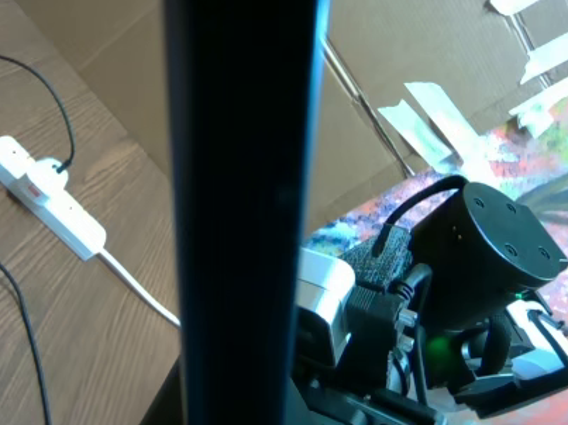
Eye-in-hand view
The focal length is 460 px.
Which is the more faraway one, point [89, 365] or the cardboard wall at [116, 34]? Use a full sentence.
When point [89, 365] and the cardboard wall at [116, 34] are compared by camera distance, the farther is the cardboard wall at [116, 34].

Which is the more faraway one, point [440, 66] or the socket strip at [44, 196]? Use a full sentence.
When point [440, 66] and the socket strip at [44, 196] are compared by camera distance, the farther is point [440, 66].

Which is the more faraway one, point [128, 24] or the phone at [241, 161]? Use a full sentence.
When point [128, 24] and the phone at [241, 161] are compared by camera distance, the farther is point [128, 24].

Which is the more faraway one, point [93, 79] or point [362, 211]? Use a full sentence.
When point [93, 79] and point [362, 211] are compared by camera distance, the farther is point [362, 211].

